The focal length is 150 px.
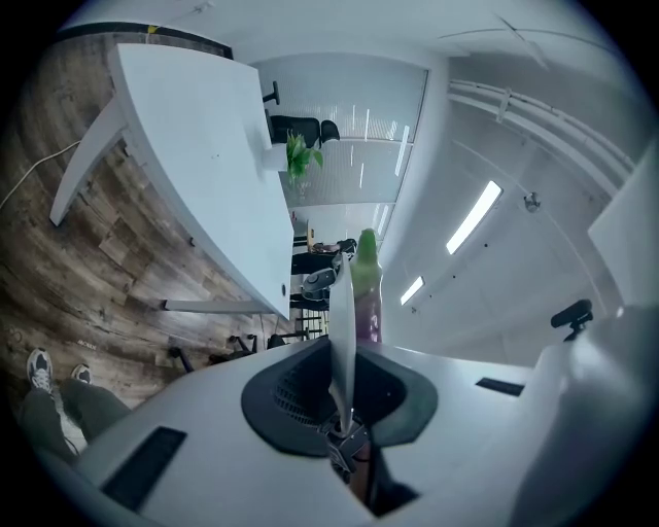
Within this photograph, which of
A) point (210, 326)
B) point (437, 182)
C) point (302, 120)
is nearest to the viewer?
point (210, 326)

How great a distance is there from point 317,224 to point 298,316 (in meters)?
2.21

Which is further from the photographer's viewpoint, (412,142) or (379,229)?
(379,229)

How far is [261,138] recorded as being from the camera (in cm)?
46.5

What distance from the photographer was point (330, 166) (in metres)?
2.12

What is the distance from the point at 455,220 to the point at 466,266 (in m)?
0.96

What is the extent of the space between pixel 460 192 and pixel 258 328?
3783mm

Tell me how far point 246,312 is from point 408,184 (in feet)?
9.71

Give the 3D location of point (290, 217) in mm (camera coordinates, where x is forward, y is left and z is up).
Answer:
(2800, 758, 842)

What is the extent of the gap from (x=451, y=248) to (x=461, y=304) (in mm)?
1597

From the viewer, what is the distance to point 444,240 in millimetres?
2745

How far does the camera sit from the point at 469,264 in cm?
249.4

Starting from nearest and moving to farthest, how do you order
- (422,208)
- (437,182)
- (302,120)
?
(302,120) < (437,182) < (422,208)

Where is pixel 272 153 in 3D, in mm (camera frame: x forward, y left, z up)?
(479, 215, 397)

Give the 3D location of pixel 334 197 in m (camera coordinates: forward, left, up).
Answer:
(2.559, -0.047, 1.130)

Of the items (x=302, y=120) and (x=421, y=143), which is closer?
(x=302, y=120)

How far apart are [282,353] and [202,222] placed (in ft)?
0.90

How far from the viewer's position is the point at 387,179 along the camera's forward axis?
2.34 meters

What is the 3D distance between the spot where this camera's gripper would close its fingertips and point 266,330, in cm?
232.2

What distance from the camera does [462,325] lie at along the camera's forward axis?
2.65m

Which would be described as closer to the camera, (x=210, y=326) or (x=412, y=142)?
(x=210, y=326)

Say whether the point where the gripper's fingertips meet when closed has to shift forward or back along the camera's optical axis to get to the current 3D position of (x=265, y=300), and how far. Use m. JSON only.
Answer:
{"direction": "forward", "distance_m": 0.390}

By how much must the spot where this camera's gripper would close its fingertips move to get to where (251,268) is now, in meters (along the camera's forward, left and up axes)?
(0.304, 0.234, 0.037)

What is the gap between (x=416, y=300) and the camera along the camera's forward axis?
13.116ft

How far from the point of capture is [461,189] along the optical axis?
2.04 m

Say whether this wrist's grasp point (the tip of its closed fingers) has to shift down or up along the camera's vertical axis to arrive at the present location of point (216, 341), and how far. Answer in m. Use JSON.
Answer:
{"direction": "down", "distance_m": 0.610}

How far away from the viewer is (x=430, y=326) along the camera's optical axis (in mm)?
3581
